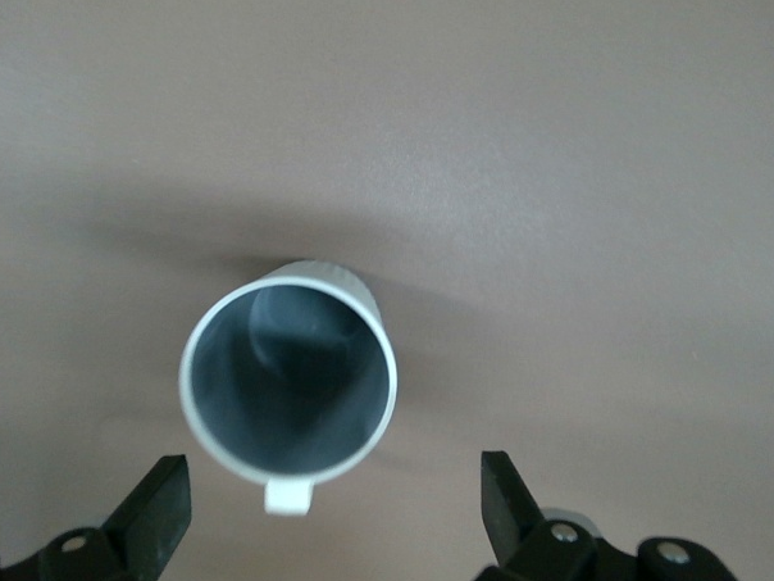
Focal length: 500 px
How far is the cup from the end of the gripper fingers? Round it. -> 13 cm
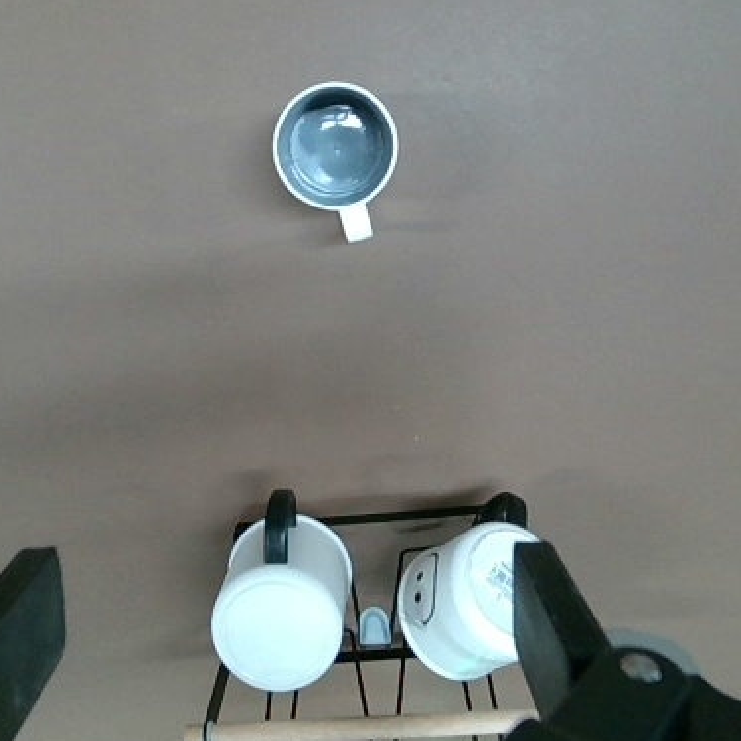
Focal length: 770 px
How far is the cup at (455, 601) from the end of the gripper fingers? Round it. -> 37 cm
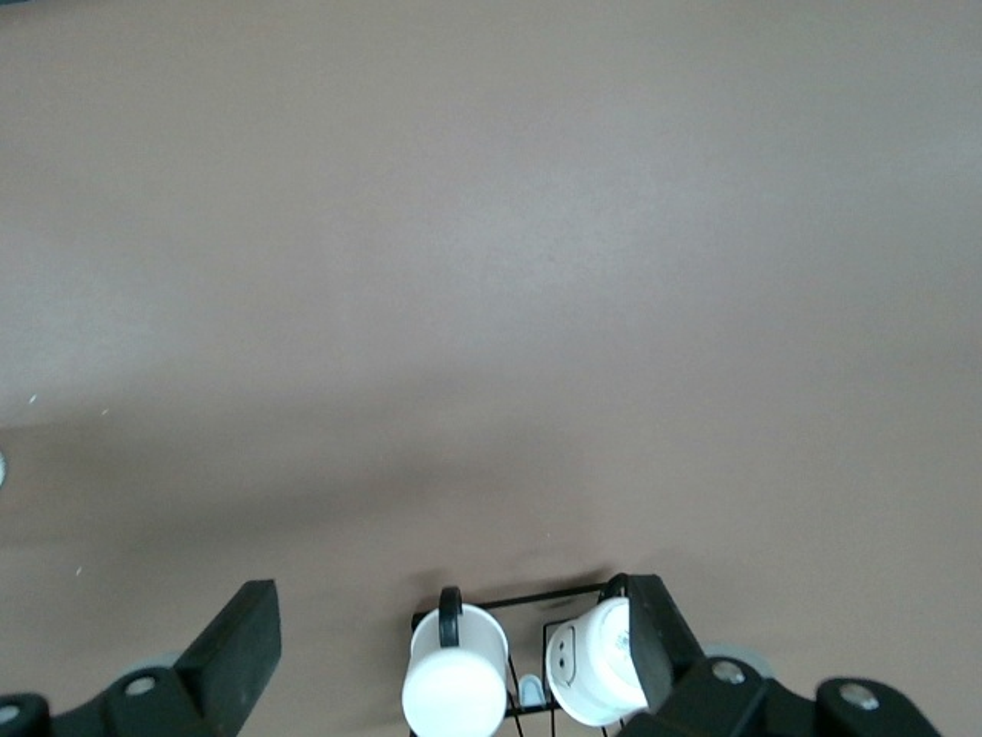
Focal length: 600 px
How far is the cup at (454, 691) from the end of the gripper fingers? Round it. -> 39 cm
